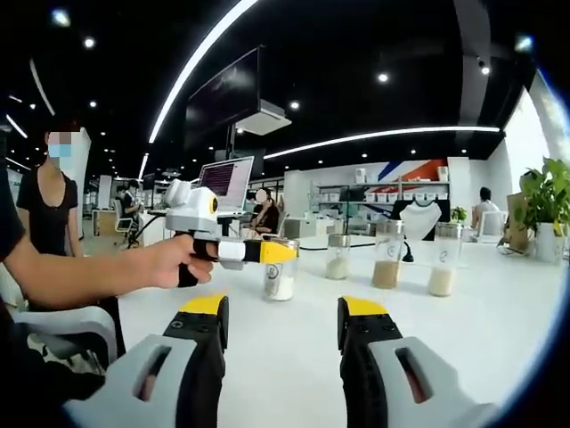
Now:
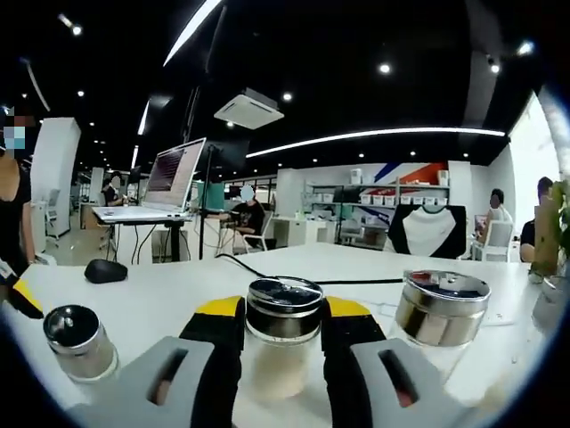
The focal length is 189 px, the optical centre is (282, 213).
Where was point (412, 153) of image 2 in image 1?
[413, 152]
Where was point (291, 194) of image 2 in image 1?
[298, 195]
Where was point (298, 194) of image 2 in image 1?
[305, 195]
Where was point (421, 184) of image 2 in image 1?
[422, 180]
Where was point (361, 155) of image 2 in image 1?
[364, 155]
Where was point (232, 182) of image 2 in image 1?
hidden
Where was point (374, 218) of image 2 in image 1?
[379, 215]
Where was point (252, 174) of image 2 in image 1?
[259, 177]
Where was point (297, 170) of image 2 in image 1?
[303, 172]
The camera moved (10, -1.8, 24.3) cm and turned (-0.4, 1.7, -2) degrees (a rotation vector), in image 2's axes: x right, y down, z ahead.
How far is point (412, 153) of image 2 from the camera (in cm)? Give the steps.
Same point in image 1: (413, 152)
Lens distortion: too large to triangulate
Depth by eye: about 380.2 cm
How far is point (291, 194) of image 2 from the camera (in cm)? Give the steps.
Same point in image 1: (298, 195)
Lens distortion: small
Without the rotation = (298, 195) rotated by (0.4, -1.7, 2) degrees = (293, 194)
Disparity in x = 293 - 291 = 2 px, too small to triangulate
Depth by eye: about 556.7 cm
